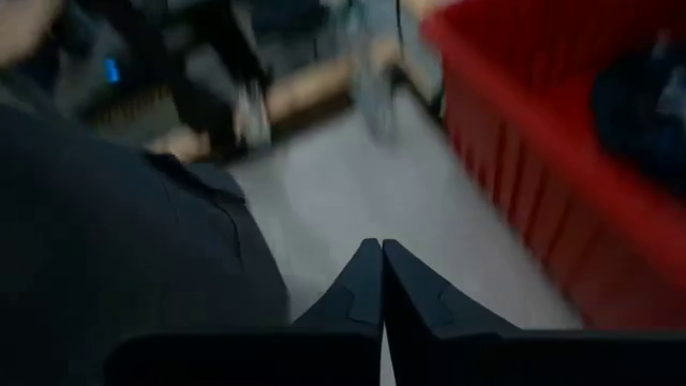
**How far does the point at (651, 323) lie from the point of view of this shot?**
about 249 mm

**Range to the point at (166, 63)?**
about 516 mm

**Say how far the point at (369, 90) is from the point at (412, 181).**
about 158 mm

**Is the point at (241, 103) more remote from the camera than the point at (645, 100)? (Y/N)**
Y

